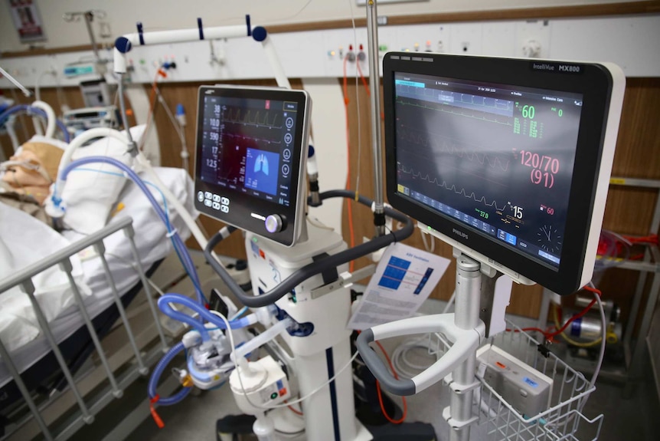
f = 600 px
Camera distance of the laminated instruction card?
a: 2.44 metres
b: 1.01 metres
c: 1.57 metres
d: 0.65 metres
c
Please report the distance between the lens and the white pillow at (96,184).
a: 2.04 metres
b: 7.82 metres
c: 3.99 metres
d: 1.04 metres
a
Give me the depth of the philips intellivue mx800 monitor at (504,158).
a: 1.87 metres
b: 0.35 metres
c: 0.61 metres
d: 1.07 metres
d
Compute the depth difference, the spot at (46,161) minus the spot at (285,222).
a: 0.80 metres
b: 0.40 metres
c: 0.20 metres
a
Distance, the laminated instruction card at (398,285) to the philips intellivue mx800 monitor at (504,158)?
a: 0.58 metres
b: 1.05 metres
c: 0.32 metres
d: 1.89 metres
a
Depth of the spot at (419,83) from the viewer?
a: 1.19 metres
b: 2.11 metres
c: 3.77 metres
a
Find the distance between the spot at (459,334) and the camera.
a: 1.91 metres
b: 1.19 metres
b
